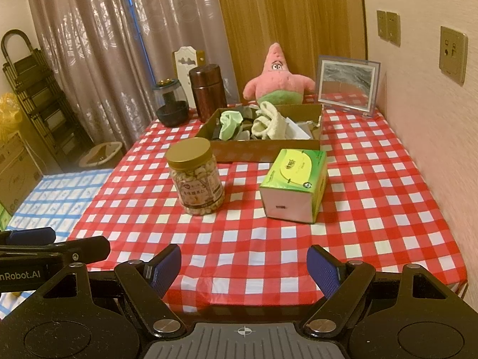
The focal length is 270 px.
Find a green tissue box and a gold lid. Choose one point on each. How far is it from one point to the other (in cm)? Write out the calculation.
Green tissue box: pixel (294, 184), depth ~ 43.5 cm
Gold lid: pixel (189, 153), depth ~ 49.3 cm
Difference across the image ~ 19.6 cm
Depth difference = 49.3 - 43.5 = 5.8 cm
Distance = sqrt(difference across the image**2 + depth difference**2) = sqrt(19.6**2 + 5.8**2) = 20.4 cm
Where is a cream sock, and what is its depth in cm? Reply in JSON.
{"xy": [269, 124], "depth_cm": 64.5}
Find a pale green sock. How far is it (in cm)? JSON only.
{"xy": [229, 122], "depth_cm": 69.0}
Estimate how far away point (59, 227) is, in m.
1.039
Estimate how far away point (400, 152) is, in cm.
58.0
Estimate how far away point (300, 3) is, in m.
0.732
